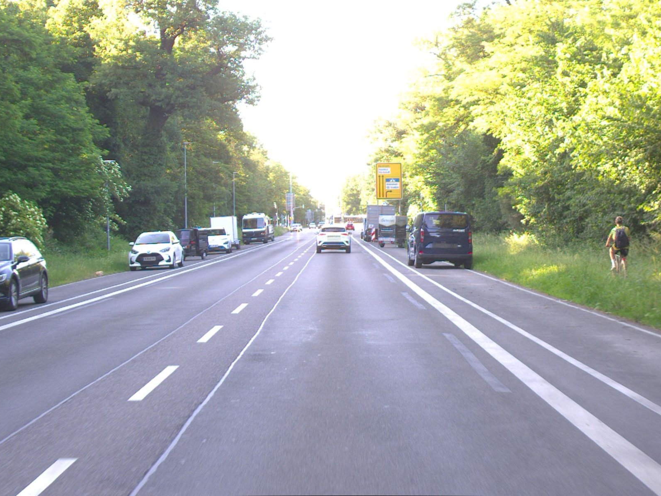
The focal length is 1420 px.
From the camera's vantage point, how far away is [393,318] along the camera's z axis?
22.7 m

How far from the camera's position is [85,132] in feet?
213

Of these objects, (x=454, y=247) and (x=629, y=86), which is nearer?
(x=629, y=86)

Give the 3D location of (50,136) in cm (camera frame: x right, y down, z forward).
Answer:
(-1258, -498, 6377)

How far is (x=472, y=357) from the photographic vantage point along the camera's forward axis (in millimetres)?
15956

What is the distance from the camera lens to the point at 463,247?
4877 cm

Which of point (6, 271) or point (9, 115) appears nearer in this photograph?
point (6, 271)

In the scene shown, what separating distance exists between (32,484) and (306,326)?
12542 millimetres

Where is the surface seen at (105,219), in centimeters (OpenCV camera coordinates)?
(-1253, -157, 7910)

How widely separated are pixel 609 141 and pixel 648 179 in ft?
17.5

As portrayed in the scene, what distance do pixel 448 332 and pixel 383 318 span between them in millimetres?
3306

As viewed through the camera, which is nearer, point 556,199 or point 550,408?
point 550,408

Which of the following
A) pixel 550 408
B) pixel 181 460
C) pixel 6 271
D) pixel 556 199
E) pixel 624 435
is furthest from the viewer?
pixel 556 199

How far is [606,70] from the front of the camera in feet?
160

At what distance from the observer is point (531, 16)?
7640cm

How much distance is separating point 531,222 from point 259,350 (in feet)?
209

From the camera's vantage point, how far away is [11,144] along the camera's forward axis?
191 feet

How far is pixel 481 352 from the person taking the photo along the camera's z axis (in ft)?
54.6

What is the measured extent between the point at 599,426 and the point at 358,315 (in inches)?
491

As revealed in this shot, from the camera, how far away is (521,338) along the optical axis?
1896 centimetres

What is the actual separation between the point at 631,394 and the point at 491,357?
3.44 metres

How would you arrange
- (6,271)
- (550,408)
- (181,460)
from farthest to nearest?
(6,271) > (550,408) > (181,460)

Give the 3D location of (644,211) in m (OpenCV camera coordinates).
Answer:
(10.17, -1.17, 45.77)
